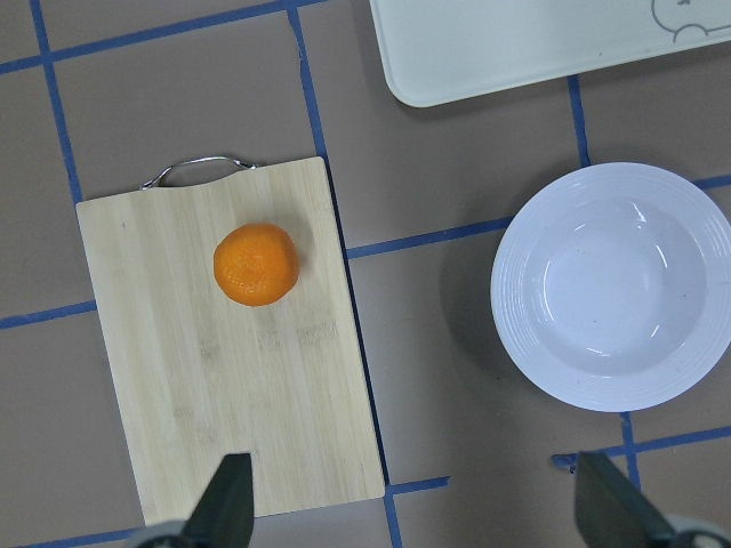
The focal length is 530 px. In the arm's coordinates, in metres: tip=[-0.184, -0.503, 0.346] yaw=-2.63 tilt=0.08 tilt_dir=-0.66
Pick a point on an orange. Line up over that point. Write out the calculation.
Orange: at (255, 259)
Going straight down, the gripper lands at: (396, 321)
Error right in the image ≈ -0.114 m
Error up in the image ≈ 0.063 m
Image right, in the arm's axes = (cos(yaw), sin(yaw)) = (cos(-2.63), sin(-2.63)) = (-0.872, -0.490)
Image up, in the arm's axes = (-sin(yaw), cos(yaw)) = (0.490, -0.872)
Move = error right · image right + error up · image up = -0.114 · (-0.872, -0.490) + 0.063 · (0.490, -0.872) = (0.130, 0.001) m
Target = tip + move = (-0.184, -0.503) + (0.130, 0.001) = (-0.054, -0.502) m
Distance to move = √(0.130² + 0.001²) = 0.130 m
Lined up to begin with (within 0.02 m)? 0.130 ≥ 0.02, so no
